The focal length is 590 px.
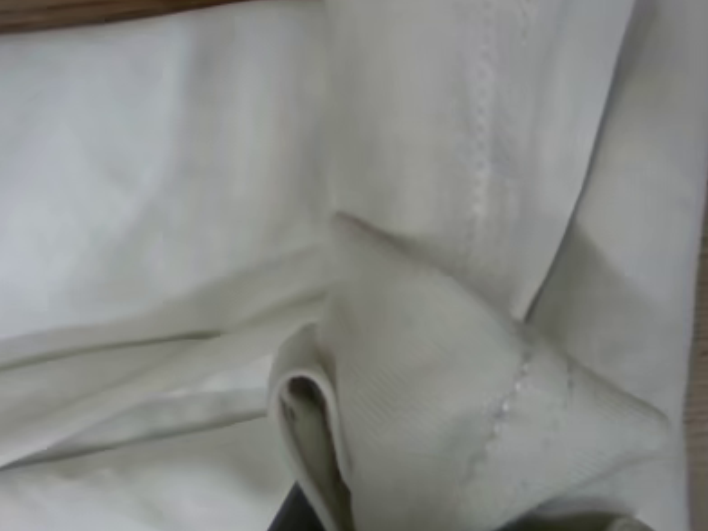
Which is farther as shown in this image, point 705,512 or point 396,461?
point 705,512

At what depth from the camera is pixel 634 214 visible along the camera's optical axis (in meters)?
0.121

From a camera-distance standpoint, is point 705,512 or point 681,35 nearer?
point 681,35

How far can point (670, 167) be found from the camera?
0.119m

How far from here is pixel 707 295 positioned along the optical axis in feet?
0.433

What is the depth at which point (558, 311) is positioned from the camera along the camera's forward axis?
126mm

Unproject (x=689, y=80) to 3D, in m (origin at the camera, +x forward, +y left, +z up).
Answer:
(0.115, -0.069, 0.038)

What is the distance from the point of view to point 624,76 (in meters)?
0.114

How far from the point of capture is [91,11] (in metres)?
0.112

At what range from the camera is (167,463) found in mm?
134

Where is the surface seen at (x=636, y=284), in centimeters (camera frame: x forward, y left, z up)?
(12.5, -6.2, -0.4)

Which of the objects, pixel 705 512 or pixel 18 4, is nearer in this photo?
pixel 18 4

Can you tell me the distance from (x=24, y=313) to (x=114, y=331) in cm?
1.8

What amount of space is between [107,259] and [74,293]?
0.010 metres

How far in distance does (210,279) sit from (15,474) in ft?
0.207

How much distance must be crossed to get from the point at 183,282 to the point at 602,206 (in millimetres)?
90

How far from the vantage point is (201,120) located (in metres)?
0.117

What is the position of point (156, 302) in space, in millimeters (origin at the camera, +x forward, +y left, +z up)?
(127, 42, -8)

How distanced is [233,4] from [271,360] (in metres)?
0.072

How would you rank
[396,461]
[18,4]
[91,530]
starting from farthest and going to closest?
[91,530] → [18,4] → [396,461]

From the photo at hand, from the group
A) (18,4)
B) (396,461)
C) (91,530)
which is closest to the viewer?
(396,461)

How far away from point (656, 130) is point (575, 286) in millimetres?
36

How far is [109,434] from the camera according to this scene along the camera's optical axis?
0.440 ft
